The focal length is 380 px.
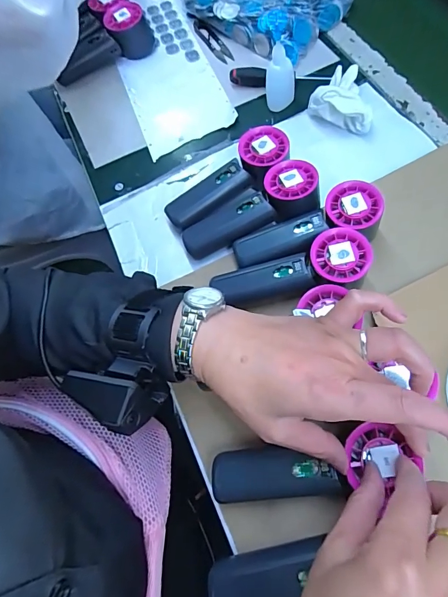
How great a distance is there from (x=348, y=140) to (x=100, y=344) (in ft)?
1.227

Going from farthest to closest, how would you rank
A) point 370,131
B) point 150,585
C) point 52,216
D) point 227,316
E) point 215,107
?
point 52,216, point 215,107, point 370,131, point 150,585, point 227,316

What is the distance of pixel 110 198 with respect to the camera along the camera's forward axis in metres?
0.484

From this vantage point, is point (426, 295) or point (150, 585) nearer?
point (150, 585)

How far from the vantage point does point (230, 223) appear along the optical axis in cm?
39.8

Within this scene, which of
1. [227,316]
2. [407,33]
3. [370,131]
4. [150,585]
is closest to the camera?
[227,316]

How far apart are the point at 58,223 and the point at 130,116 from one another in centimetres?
30.9

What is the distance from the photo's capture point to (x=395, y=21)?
57.1 cm

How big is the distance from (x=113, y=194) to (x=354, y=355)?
36.7cm

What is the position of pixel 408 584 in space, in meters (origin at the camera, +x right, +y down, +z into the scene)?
(0.086, 0.130, 0.176)

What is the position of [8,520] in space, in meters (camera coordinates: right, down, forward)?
(-0.093, 0.097, 0.196)

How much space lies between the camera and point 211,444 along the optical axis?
355mm

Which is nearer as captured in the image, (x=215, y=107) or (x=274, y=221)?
(x=274, y=221)

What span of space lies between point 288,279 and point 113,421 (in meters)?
0.188

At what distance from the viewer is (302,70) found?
0.509 m

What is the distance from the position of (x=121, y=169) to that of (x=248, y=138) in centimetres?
18.0

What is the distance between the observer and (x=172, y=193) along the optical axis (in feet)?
1.551

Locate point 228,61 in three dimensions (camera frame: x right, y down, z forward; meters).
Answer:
(0.008, -0.357, 0.537)

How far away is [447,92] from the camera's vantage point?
554mm

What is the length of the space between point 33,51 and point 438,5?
0.614 meters

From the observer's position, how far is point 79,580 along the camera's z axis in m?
0.212

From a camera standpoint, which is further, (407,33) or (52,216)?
(52,216)

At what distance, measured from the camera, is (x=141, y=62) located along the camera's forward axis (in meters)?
0.577
